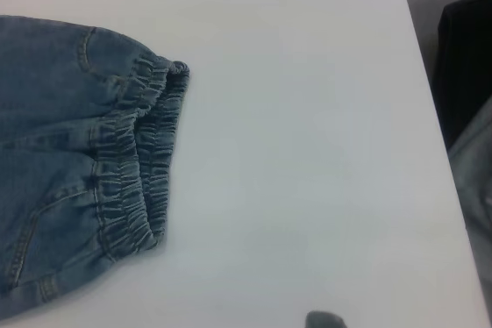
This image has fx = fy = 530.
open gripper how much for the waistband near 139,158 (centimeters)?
~7.2 cm
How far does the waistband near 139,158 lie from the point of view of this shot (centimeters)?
~50.1 cm
